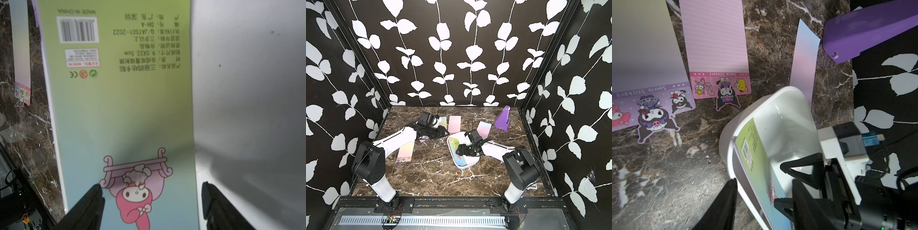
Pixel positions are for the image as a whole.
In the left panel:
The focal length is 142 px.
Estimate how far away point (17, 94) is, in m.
0.335
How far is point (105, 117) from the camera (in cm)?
9.1
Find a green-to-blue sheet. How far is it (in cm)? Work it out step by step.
Location: (121, 100)
Edge pixels: (51, 110), (191, 101)
Size in the image = sqrt((191 - 51)**2 + (110 - 101)**2) = 140 px
Physical size ~ 9.3 cm
Depth = focal length * physical size / size in the image = 142 * 9.3 / 140 = 9.4 cm
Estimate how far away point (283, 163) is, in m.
0.083
